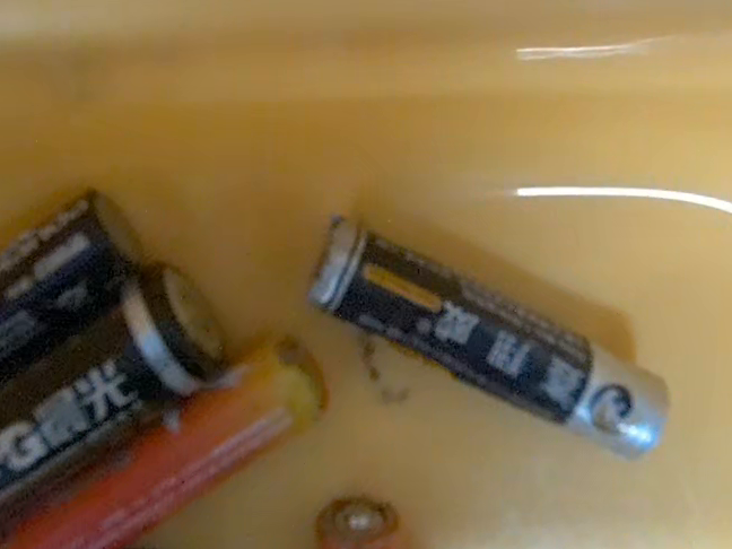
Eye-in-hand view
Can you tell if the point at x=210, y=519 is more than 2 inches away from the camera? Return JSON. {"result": true}
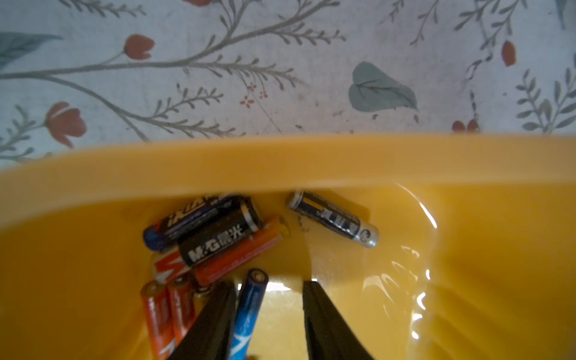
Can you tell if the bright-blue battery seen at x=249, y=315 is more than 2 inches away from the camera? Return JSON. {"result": true}
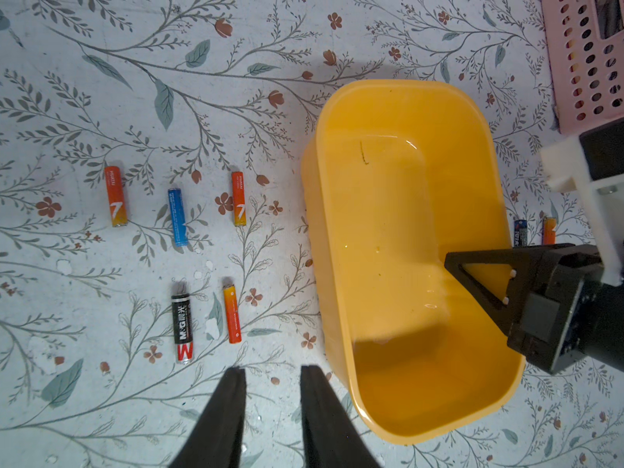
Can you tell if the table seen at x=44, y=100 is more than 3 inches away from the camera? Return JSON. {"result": true}
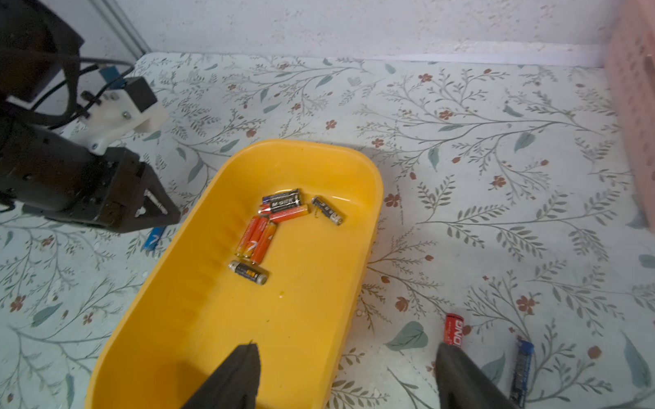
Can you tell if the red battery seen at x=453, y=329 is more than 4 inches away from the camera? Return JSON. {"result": true}
